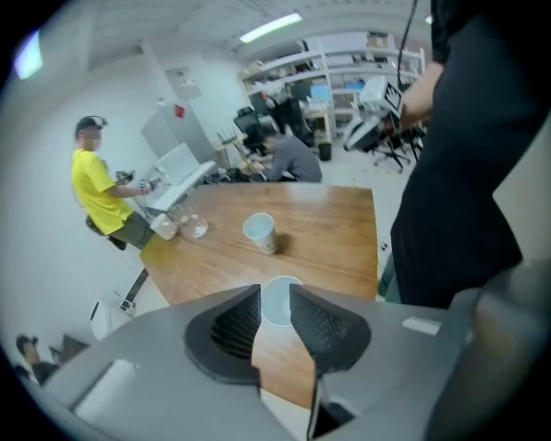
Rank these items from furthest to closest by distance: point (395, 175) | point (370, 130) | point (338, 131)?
point (338, 131), point (395, 175), point (370, 130)

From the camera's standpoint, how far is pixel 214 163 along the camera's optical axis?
105.8cm

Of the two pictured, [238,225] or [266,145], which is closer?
[238,225]

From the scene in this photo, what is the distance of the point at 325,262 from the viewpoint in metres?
0.293

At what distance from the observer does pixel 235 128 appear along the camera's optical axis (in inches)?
92.34

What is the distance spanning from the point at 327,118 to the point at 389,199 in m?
1.517

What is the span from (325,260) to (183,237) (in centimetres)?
55.8

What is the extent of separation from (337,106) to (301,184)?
3.221 m

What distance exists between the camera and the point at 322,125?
8.092 ft

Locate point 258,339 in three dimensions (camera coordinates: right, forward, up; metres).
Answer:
(-0.035, 0.216, -0.246)

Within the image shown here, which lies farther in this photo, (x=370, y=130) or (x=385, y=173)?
(x=385, y=173)

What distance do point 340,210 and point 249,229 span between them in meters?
0.273

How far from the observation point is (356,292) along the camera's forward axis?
22.9 centimetres

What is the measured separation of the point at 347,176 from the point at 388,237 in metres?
1.005

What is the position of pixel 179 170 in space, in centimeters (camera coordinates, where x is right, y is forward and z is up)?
(-81.3, 93.1, 42.2)

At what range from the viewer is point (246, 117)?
2168mm

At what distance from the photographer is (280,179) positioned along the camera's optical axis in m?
1.348

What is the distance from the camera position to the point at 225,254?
38.7cm

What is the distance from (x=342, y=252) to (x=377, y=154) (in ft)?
8.193

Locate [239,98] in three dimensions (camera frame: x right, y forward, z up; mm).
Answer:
(-822, 2277, 2756)

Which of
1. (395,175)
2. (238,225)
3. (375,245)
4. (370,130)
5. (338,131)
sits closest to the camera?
(370,130)

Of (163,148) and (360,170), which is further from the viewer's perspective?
(360,170)

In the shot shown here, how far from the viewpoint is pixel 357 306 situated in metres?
0.062
